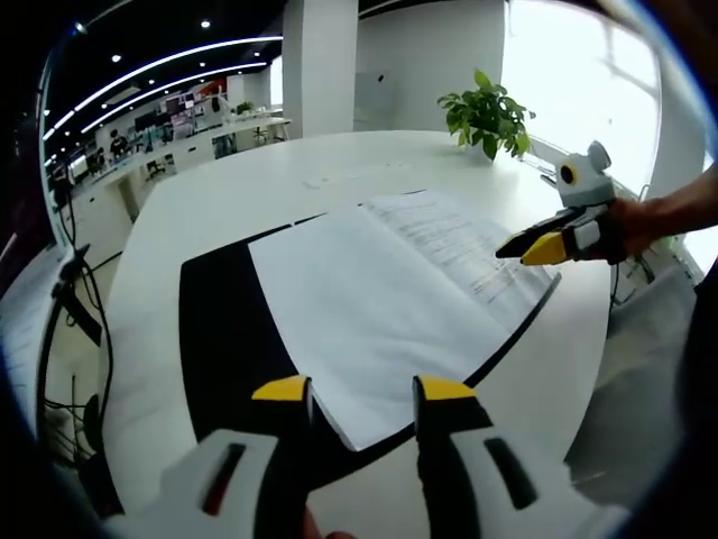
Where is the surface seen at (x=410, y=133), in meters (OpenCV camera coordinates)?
(0.272, -0.764, 1.149)

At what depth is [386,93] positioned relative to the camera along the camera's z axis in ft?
8.411

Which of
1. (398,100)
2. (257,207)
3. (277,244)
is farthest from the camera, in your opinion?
(398,100)

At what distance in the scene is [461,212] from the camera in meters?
0.389

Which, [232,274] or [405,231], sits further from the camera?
[405,231]

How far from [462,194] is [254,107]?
5673mm

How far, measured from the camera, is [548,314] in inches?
8.82

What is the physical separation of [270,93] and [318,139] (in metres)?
6.249

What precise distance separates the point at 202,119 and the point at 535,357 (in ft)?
17.403

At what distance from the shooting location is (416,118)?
247.5cm

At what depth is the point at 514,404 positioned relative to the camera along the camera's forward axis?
15.0 cm

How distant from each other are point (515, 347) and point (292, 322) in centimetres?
22.6

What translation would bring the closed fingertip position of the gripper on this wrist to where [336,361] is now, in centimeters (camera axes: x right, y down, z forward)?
(-2.5, 1.8, 7.2)

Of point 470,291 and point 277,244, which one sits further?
point 277,244

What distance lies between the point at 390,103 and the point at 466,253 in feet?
10.554

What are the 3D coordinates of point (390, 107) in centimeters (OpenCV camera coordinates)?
(39.8, -219.5, 264.1)

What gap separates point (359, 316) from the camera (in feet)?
0.731

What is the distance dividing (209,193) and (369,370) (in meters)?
0.546

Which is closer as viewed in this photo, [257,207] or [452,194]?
[257,207]

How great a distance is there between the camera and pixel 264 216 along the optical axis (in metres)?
0.373

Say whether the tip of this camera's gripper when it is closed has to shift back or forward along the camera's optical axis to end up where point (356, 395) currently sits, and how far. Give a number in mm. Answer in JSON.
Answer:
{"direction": "forward", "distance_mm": 49}

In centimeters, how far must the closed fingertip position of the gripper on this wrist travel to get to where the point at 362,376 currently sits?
6.7

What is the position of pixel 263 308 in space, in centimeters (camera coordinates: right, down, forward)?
(-10.2, 4.0, 22.8)

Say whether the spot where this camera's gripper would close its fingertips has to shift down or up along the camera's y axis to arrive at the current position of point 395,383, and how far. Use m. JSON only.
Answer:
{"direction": "down", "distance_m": 0.032}

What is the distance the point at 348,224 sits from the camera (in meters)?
0.340

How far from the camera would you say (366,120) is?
10.117 ft

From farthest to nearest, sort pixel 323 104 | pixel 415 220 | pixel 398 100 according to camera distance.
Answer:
pixel 398 100, pixel 323 104, pixel 415 220
